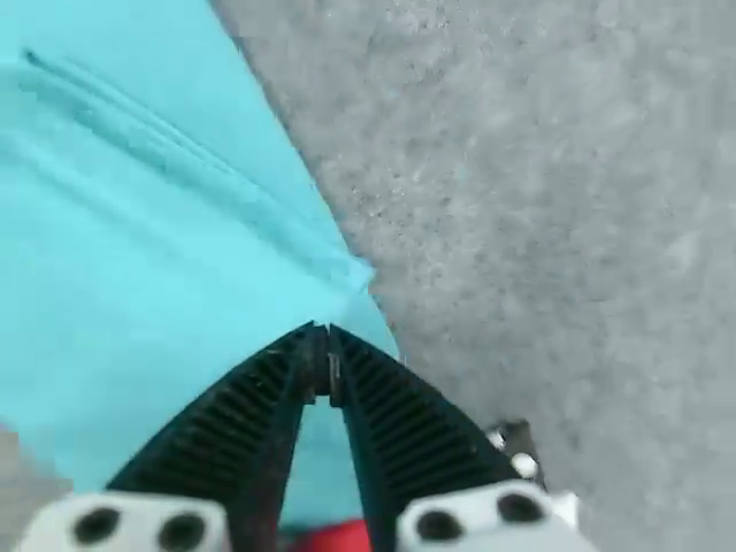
[INFO] more remote of the point at (x=718, y=404) and the point at (x=611, y=54): The point at (x=718, y=404).
[INFO] camera depth of the point at (x=212, y=163): 0.156 metres.
[INFO] the point at (x=606, y=528) distance to camera: 0.253 metres.
[INFO] camera proximity the point at (x=682, y=513) vs the point at (x=518, y=168): The point at (x=518, y=168).
[INFO] depth at the point at (x=651, y=450): 0.241 metres.
